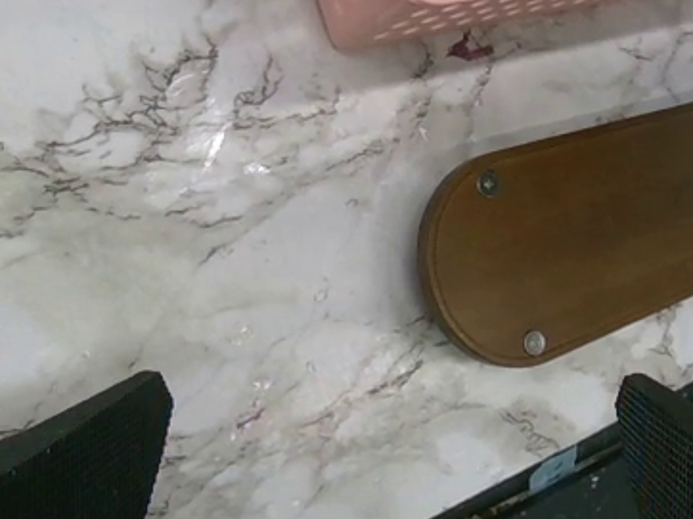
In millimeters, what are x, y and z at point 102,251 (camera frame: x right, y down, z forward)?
(-91, -2, 293)

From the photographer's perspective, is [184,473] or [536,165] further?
[536,165]

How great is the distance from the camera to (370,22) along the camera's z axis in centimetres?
30.1

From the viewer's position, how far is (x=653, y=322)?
411 millimetres

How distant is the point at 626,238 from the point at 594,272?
29 millimetres

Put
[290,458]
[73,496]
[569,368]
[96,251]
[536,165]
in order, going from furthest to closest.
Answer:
1. [569,368]
2. [536,165]
3. [290,458]
4. [96,251]
5. [73,496]

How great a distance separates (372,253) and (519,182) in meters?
0.076

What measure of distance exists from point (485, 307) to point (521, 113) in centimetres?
11.1

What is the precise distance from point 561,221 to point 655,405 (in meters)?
0.238

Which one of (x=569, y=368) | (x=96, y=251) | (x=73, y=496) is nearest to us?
(x=73, y=496)

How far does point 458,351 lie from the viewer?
0.355 m

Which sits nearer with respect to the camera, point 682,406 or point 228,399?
point 682,406

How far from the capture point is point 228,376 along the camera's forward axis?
30.9 centimetres

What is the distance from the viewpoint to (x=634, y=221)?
14.66 inches

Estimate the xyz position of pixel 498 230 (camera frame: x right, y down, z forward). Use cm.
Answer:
(6.9, -1.3, 33.7)

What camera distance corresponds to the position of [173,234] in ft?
0.999

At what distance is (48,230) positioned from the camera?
11.28 inches

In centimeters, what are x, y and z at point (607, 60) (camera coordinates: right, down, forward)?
(14.5, -11.1, 40.8)

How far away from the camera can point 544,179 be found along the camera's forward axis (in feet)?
1.149

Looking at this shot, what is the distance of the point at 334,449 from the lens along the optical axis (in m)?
0.326

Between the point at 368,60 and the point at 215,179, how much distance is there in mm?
92

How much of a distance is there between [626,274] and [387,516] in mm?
168

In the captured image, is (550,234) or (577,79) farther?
(577,79)
